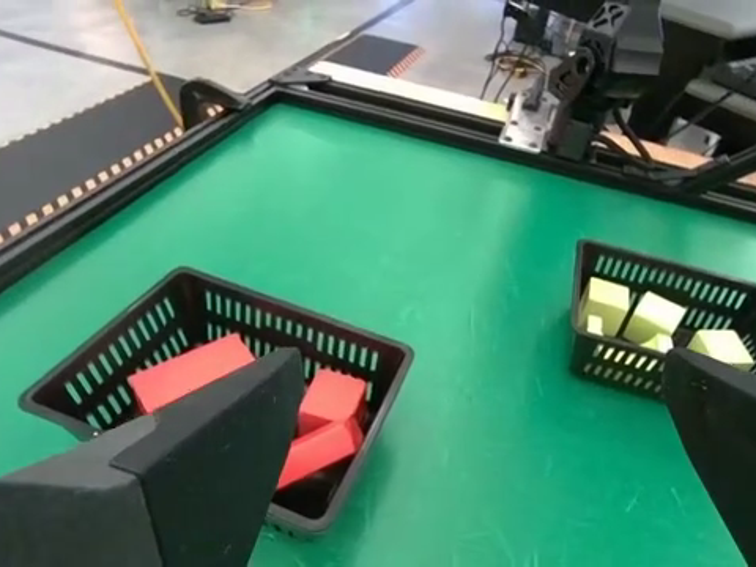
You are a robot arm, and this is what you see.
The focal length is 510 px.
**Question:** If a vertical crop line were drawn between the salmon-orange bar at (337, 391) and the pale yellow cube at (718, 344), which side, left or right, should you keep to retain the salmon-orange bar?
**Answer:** left

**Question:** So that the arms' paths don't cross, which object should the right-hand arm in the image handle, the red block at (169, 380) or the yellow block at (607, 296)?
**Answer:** the yellow block

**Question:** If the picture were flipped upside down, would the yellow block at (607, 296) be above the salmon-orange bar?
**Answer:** no

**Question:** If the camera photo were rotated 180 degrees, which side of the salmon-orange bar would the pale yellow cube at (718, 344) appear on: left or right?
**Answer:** left

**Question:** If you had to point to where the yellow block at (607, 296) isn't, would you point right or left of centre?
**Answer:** left

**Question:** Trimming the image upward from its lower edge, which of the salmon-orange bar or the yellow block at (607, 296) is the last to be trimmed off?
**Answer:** the yellow block

